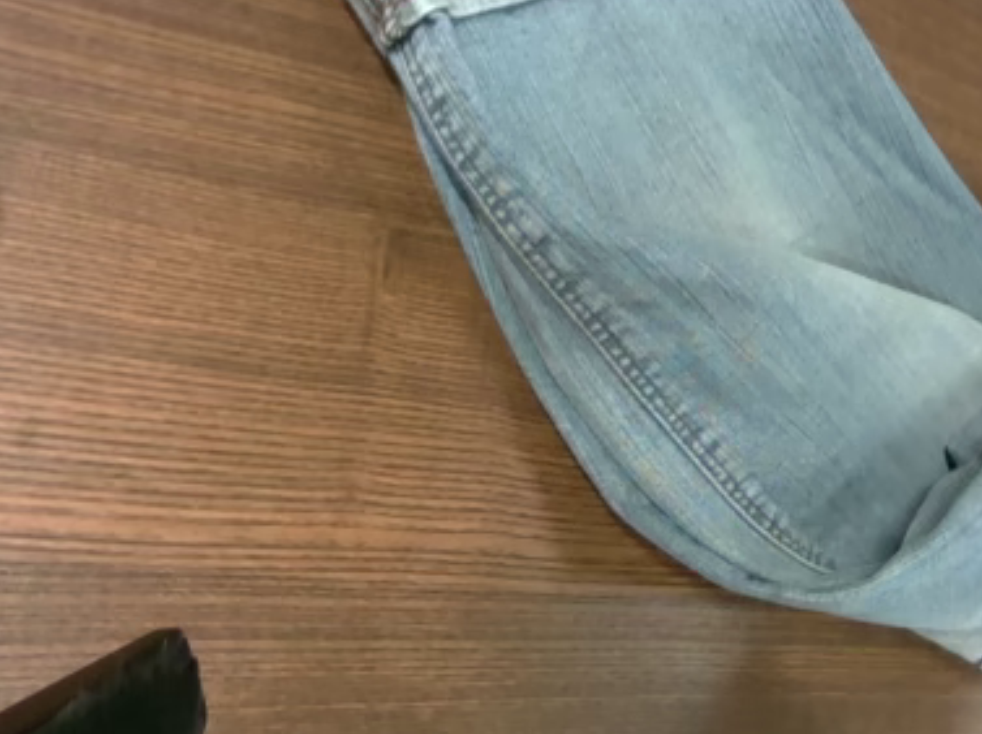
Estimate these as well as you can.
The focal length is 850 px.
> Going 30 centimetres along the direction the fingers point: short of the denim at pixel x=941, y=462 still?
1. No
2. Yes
1.
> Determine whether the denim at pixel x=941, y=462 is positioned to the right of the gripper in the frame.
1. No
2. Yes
2.
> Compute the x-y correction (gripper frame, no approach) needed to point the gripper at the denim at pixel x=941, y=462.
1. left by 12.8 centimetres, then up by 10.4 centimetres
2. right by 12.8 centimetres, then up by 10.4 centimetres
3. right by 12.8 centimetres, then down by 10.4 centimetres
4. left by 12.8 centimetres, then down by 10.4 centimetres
3.
